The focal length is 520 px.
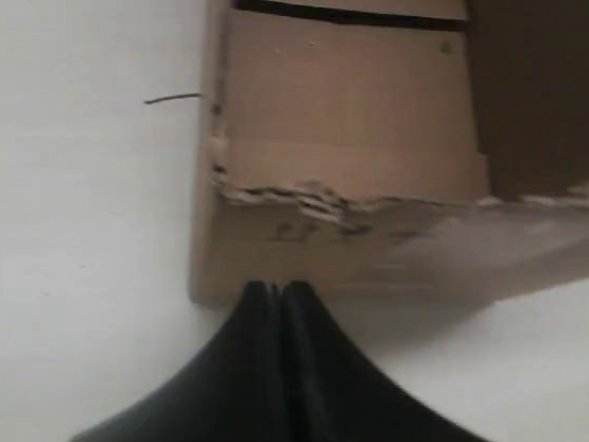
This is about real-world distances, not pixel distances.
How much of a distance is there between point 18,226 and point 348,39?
25.6 centimetres

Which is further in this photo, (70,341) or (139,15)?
(139,15)

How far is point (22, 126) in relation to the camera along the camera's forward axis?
326mm

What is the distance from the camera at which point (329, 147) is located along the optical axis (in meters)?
0.354

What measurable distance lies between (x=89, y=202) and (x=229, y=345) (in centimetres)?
26.2

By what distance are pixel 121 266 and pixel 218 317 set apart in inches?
2.56

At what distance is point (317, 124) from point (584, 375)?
0.776 ft

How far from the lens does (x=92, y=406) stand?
28.5 cm

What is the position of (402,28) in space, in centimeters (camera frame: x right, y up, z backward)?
(8.2, 14.6, -39.6)

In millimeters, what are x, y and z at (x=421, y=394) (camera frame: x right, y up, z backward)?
(76, -104, -321)

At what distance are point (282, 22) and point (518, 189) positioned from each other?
199 millimetres

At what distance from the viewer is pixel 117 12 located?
36.5 centimetres

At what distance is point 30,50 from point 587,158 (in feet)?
1.133

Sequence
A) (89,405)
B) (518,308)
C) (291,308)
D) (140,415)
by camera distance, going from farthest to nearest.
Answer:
1. (518,308)
2. (89,405)
3. (291,308)
4. (140,415)

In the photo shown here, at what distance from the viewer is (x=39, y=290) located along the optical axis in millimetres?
298

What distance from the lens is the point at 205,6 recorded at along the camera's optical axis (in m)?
0.380

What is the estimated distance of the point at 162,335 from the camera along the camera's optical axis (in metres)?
0.303

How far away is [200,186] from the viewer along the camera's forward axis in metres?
0.330

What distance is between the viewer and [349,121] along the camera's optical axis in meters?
0.363

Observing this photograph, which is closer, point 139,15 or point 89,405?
point 89,405

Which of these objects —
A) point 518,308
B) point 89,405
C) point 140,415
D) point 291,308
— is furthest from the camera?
point 518,308

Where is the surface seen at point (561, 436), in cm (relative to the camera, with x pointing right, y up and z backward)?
(16.3, -13.1, -33.0)

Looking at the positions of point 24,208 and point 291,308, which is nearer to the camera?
point 291,308
